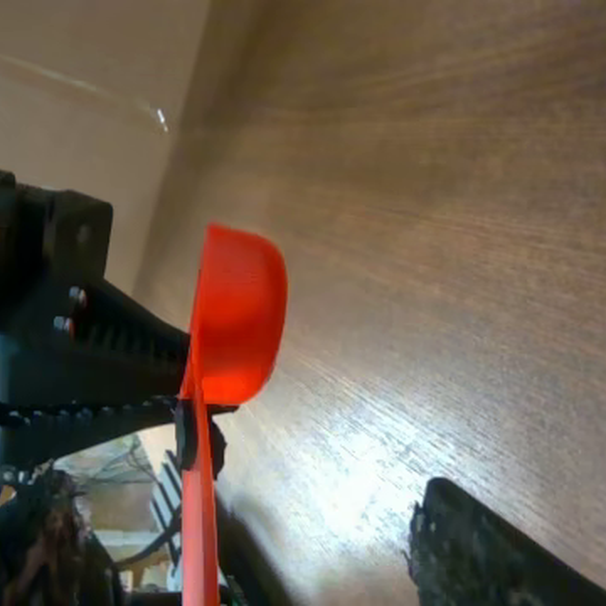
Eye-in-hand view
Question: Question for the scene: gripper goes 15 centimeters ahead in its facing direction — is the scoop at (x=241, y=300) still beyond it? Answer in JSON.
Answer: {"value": false}

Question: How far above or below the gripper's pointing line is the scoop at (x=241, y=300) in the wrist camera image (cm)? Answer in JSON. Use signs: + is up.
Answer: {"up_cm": 0.6}

